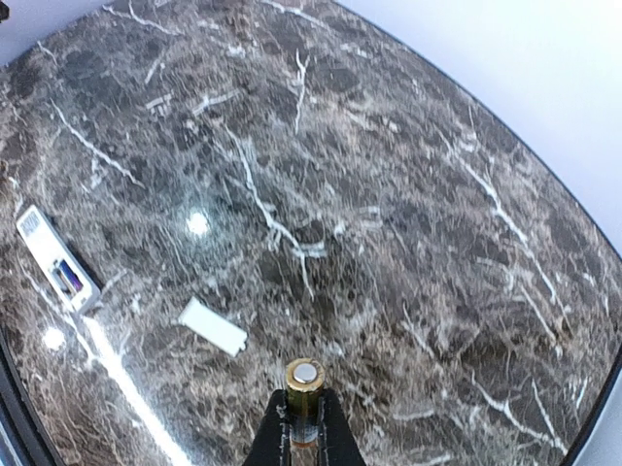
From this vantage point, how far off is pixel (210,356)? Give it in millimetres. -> 278 millimeters, roughly.
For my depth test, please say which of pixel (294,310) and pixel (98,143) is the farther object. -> Pixel (98,143) is further away.
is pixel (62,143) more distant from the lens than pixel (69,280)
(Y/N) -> Y.
